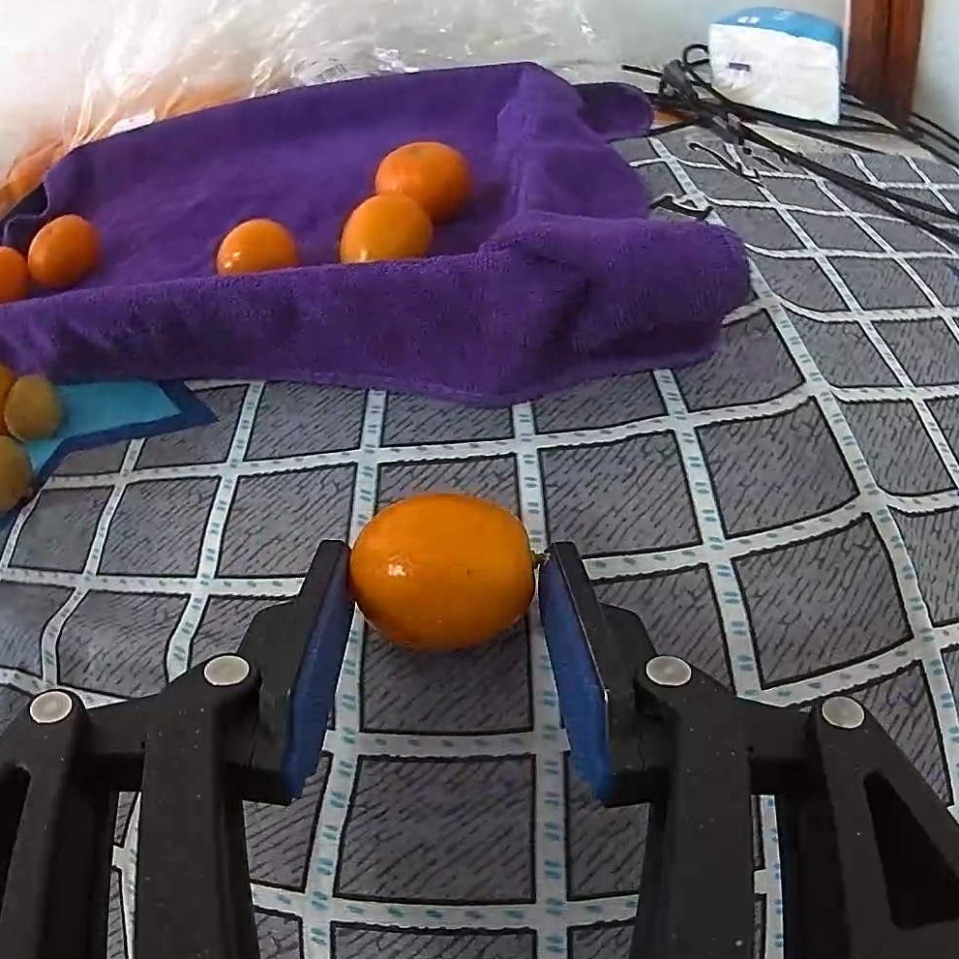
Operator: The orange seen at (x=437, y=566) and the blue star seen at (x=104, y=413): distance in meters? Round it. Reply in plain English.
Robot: ~0.16 metres
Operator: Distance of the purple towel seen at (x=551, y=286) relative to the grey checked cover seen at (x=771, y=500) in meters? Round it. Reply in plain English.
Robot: Close to 0.08 metres.
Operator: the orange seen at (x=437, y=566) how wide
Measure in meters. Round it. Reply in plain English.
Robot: It's about 0.03 metres across.
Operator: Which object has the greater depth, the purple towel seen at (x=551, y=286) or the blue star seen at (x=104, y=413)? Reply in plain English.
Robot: My answer is the blue star.
